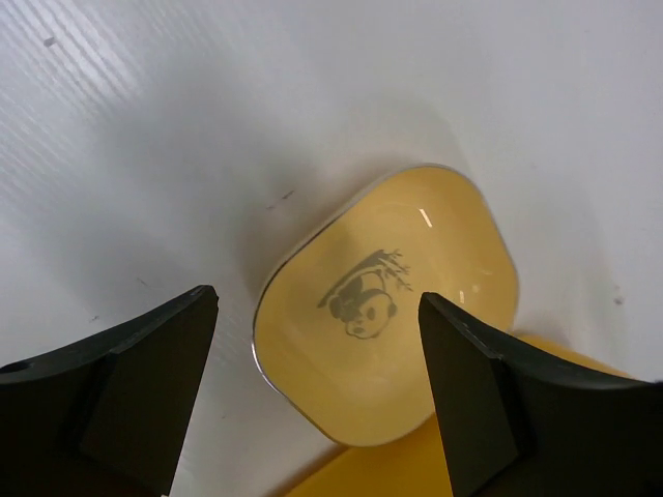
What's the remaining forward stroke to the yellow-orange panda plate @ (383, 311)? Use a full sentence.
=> The along-axis distance from the fingertips to the yellow-orange panda plate @ (383, 311) works out to 48 millimetres.
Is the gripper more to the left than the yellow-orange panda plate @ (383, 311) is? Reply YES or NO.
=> YES
